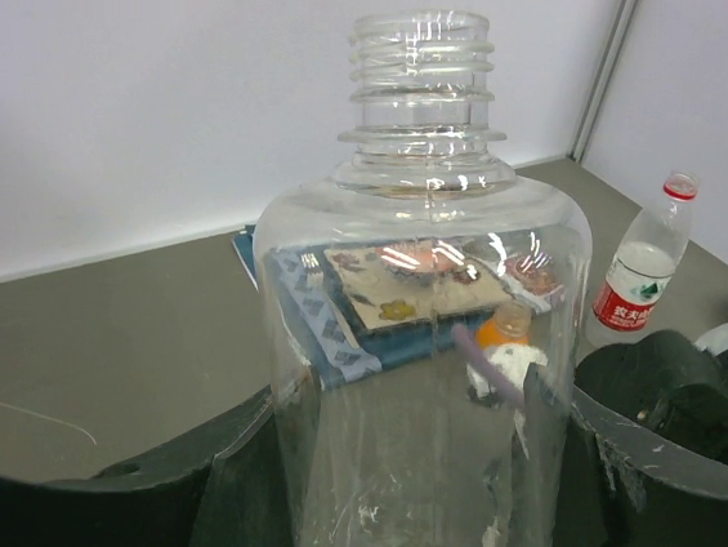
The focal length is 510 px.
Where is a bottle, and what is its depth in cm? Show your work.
Location: (657, 238)
Endpoints: (618, 248), (671, 275)
Apparent size = sqrt((671 - 618)^2 + (275 - 248)^2) = 59 px
Actual size: about 6.2 cm
Distance from the camera = focal length * actual size / apparent size = 510 * 6.2 / 59 = 53.6 cm
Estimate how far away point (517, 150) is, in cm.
96.2
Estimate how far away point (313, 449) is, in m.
0.090
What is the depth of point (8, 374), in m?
0.506
